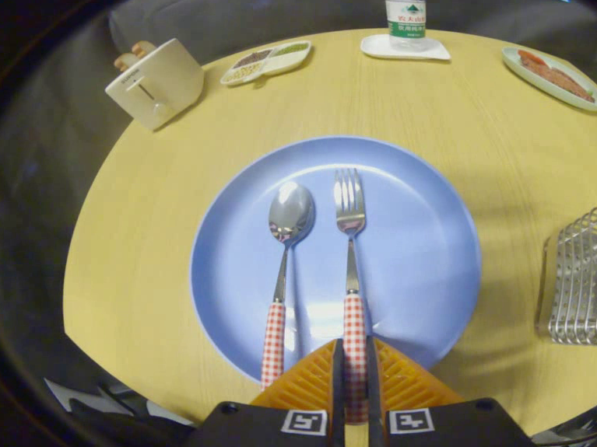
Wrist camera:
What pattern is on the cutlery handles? Red and white checks
Which one is more distant from the lens: the point at 448,97 or the spoon at 284,265? The point at 448,97 is more distant.
Estimate how far from the lens the point at 535,345 is. 4 inches or so.
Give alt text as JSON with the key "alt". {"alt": "A gripper holding a fork beside a spoon on a blue plate, on a yellow wooden table"}
What's the depth to the point at 430,289? 6 inches, roughly.
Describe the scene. A gripper with orange fingers holds the handle of a fork over a blue plate, with a spoon lying beside it. The plate sits on a light yellow wooden table. Around it are a toaster with bread, a divided dish, a bottle on a white dish, a plate of food and a metal wire rack.
